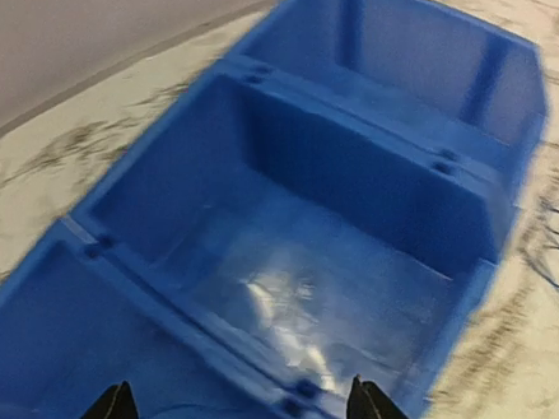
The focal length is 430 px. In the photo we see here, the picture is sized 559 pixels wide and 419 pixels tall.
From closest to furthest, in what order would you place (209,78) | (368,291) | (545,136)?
1. (209,78)
2. (368,291)
3. (545,136)

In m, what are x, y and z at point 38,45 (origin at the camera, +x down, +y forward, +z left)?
(-0.180, 0.397, 0.264)

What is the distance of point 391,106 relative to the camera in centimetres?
39.8

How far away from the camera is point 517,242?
1.073 ft

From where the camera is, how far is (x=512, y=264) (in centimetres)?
31.9

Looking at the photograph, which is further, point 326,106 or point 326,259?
point 326,259

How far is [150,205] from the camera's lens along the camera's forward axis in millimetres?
291

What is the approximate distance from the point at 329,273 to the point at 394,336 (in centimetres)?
6.9

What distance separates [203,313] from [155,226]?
0.400 feet

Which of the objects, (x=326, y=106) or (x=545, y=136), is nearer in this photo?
(x=326, y=106)

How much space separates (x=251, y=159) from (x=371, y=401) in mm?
294

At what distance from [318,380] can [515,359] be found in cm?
15.2

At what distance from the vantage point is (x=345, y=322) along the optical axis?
0.307 metres

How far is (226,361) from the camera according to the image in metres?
0.191

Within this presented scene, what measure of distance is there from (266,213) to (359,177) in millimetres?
95

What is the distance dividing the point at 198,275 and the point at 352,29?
0.262m

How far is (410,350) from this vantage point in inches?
11.55

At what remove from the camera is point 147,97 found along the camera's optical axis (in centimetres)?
43.2

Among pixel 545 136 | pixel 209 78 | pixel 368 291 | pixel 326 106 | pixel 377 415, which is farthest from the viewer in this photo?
pixel 545 136

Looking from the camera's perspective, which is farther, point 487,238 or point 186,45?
point 186,45

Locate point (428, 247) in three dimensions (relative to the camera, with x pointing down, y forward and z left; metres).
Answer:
(0.028, 0.299, -0.108)

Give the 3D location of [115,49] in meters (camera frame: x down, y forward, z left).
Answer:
(-0.191, 0.460, 0.194)

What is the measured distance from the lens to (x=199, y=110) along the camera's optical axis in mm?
286
